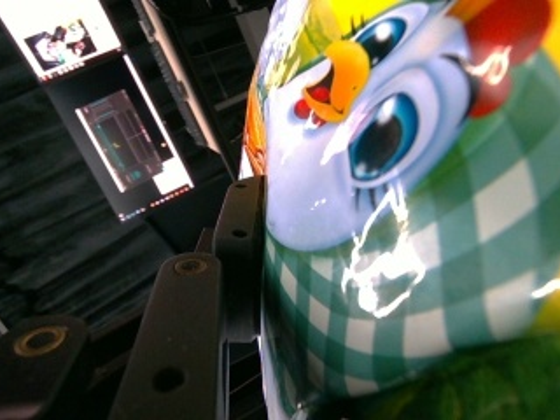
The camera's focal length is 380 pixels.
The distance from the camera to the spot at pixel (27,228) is 2.17 m.
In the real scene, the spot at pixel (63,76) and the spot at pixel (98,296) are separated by 1.33 m, point to point.
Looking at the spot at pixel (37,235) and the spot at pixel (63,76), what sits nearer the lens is the spot at pixel (63,76).
